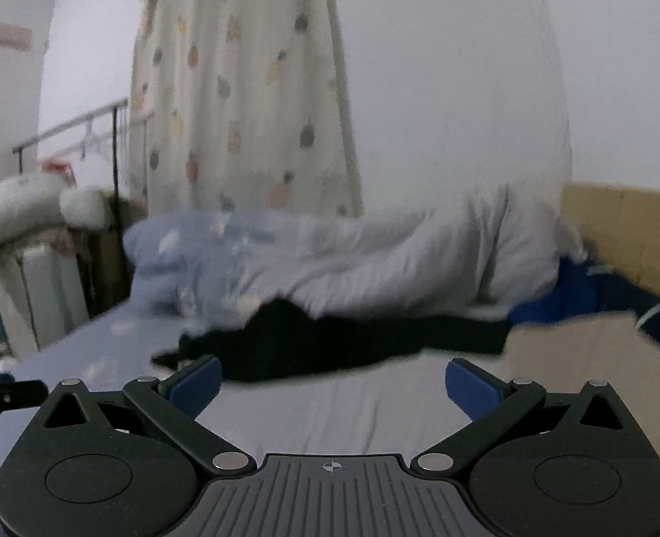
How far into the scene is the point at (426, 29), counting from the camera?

120.2 centimeters

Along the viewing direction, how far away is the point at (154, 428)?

6.6 centimeters

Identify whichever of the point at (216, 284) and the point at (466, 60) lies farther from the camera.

the point at (466, 60)

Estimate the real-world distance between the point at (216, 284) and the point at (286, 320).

26.1 centimeters

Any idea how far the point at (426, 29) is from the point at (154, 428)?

161.8 centimeters

